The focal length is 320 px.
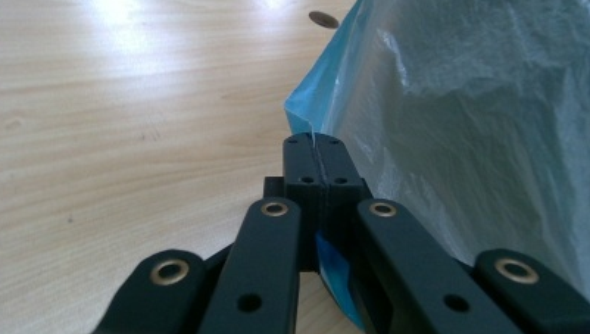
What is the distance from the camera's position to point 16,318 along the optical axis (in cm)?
15.4

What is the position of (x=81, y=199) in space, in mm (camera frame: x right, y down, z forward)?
(-136, 21, 200)

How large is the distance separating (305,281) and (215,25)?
314 mm

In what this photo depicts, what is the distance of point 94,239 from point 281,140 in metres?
0.161

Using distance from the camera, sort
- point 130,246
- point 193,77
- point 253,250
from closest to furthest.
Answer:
1. point 253,250
2. point 130,246
3. point 193,77

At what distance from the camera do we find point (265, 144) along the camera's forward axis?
27.8 centimetres

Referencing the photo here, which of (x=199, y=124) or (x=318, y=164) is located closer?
(x=318, y=164)

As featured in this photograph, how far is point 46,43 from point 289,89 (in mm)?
224

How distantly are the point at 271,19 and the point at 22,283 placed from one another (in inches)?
15.21

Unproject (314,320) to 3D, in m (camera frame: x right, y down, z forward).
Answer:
(0.012, 0.094, 0.195)

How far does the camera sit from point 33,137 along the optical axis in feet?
0.713

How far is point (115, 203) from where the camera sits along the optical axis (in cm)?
20.5

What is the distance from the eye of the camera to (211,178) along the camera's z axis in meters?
0.238

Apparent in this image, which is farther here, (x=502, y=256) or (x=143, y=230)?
(x=143, y=230)

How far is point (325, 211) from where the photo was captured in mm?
87

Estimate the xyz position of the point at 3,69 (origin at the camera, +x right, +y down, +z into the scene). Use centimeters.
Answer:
(-22.9, -7.6, 24.7)

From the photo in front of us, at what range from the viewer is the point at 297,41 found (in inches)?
16.15

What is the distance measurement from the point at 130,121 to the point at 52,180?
0.071 m

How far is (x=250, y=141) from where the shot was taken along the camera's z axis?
0.900 feet

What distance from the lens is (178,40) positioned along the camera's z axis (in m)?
0.339

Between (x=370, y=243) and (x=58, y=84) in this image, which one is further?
(x=58, y=84)

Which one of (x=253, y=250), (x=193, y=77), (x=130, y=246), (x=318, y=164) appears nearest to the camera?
(x=253, y=250)

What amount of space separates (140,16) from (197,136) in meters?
0.185
